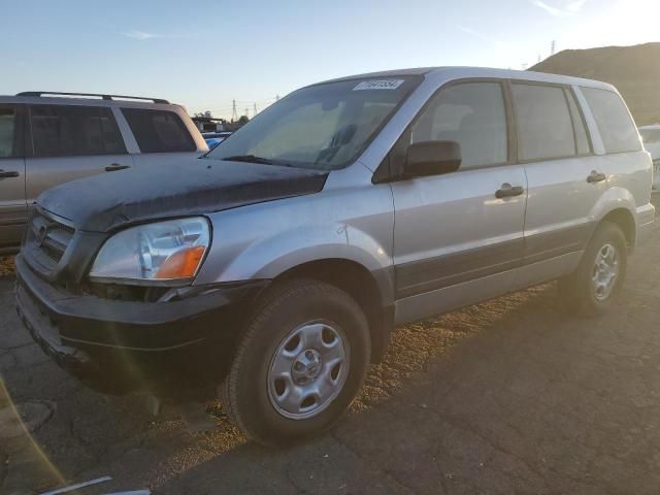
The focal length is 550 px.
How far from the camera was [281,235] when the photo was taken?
2.46m

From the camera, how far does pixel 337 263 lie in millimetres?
2715

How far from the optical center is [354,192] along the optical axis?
2.74 meters

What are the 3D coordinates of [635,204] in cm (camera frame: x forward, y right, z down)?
(466, 257, -36)

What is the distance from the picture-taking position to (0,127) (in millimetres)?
5422

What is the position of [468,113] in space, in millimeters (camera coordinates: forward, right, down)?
(3441, 863, -831)

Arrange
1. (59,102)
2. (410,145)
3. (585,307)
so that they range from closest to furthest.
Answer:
(410,145) → (585,307) → (59,102)

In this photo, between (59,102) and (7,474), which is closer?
(7,474)

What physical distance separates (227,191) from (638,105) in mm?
66460

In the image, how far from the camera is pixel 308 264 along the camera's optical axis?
2.61 metres

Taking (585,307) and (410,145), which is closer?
(410,145)

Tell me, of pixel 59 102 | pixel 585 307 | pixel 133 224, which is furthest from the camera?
pixel 59 102

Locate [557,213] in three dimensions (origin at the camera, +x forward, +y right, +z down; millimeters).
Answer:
(3883, 1596, -235)

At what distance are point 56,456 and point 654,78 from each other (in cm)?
9388

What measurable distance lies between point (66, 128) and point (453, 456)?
16.7ft

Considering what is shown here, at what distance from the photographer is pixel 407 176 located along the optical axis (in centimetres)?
293

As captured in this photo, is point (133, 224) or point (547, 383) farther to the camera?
point (547, 383)

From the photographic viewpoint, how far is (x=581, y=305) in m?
4.45

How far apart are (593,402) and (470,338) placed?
1088 millimetres

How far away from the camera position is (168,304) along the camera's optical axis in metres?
2.20

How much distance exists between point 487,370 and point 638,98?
2779 inches

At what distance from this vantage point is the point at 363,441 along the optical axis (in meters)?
2.73

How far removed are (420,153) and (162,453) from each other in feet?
6.38
